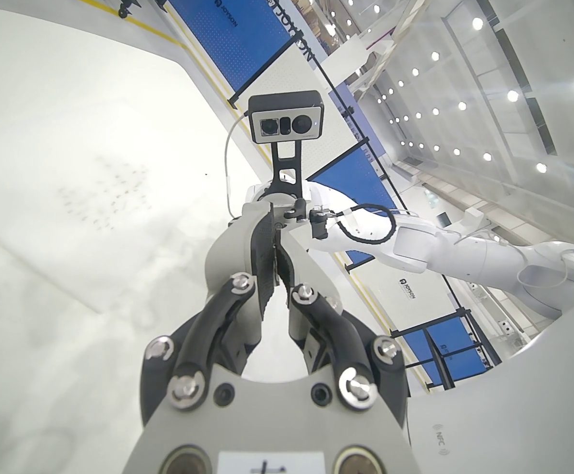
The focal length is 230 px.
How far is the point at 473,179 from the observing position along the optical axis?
6.399 meters

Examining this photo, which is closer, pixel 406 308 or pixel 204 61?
pixel 204 61

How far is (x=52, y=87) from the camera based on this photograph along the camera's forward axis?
26.2 centimetres

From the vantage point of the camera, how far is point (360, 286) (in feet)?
13.261

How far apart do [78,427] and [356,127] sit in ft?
11.233

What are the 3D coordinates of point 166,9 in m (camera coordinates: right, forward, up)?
(-1.551, 2.683, 2.936)

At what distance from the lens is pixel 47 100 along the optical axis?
0.250 metres

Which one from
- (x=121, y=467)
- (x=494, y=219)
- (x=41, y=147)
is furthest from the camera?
(x=494, y=219)

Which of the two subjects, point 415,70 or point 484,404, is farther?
point 415,70

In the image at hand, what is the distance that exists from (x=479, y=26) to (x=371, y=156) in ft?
13.413

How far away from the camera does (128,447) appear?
0.185 m

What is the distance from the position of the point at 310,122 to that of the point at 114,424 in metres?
0.323

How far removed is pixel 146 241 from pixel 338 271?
11.960 ft

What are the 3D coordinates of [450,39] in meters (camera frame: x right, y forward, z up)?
(3.562, 4.702, 4.279)

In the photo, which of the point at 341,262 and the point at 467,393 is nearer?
the point at 467,393

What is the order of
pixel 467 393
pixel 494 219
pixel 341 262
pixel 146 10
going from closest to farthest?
pixel 467 393 < pixel 146 10 < pixel 341 262 < pixel 494 219

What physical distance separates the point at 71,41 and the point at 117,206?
1.013 feet

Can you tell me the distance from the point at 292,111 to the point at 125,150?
277 millimetres

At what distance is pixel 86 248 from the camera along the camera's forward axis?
0.743 ft

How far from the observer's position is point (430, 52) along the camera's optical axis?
5316mm

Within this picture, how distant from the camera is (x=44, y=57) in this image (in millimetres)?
266

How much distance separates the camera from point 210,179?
0.495 meters

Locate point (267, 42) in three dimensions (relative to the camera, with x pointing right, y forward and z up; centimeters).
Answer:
(-23.5, 268.7, 236.0)
